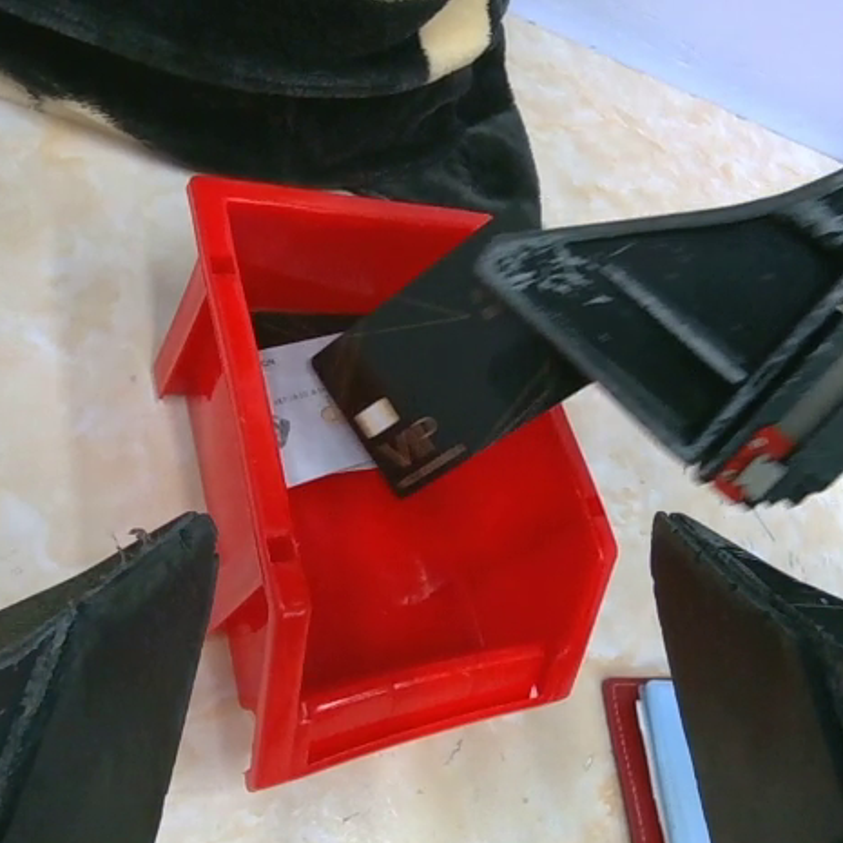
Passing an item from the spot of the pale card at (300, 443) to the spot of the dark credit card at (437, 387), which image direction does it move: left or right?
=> Right.
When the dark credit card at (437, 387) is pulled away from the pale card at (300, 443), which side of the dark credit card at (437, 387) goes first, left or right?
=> Right.
